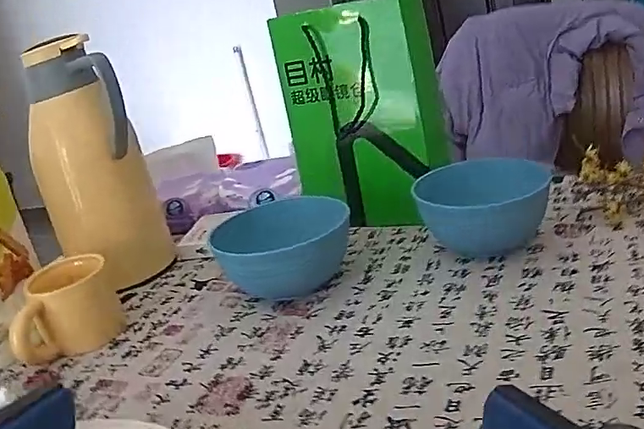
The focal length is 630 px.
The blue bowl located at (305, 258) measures 12.7cm across.
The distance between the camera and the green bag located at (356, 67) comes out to 70.1cm.
